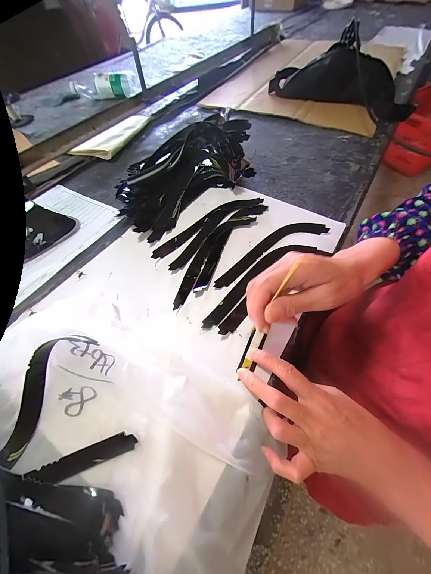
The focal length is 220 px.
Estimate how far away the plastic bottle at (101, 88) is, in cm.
79.1
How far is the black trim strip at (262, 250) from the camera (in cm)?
34.6
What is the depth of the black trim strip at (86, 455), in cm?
21.1
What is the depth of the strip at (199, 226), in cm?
38.2
